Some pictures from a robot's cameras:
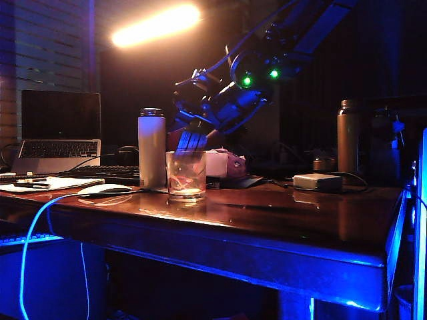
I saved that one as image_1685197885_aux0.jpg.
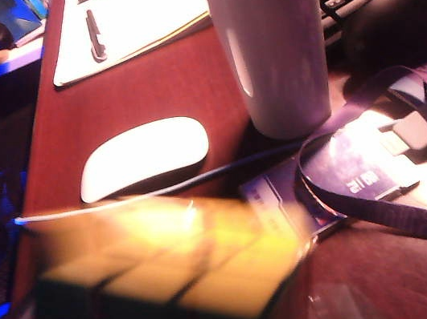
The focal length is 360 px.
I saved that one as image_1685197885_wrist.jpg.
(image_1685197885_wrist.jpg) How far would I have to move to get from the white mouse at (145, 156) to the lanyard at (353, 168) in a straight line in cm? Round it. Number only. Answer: 16
